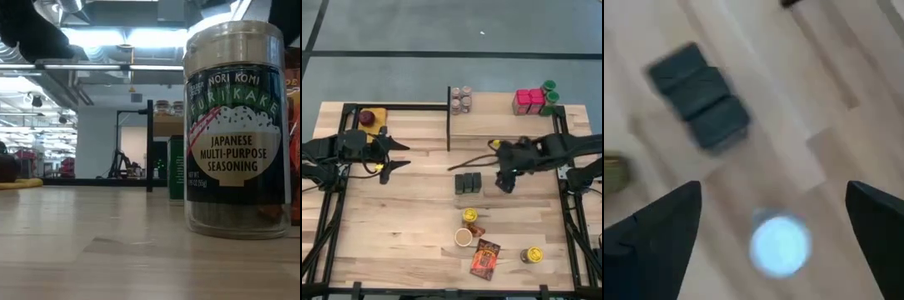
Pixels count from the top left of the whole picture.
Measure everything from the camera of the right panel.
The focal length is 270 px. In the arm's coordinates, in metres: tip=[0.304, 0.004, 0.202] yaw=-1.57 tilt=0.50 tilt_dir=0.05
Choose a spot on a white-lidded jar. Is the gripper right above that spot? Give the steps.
White-lidded jar: pixel (779, 244)
Spot straight below the gripper: (765, 189)
Offset right in the image ≈ 0.008 m
Offset up in the image ≈ -0.041 m
Image right, in the arm's axes = (cos(yaw), sin(yaw)) = (cos(-1.57), sin(-1.57)) = (0.001, -1.000)
Image up, in the arm's axes = (-sin(yaw), cos(yaw)) = (1.000, 0.001)
Move = offset right × image right + offset up × image up = 0.008 × (0.001, -1.000) + (-0.041) × (1.000, 0.001) = (-0.041, -0.008) m
Goal = tip + move = (0.304, 0.004) + (-0.041, -0.008) = (0.263, -0.004) m
Length of the move = √((-0.041)² + (-0.008)²) = 0.042 m
Lined up (within 0.02 m)? 0.042 ≥ 0.02, so no
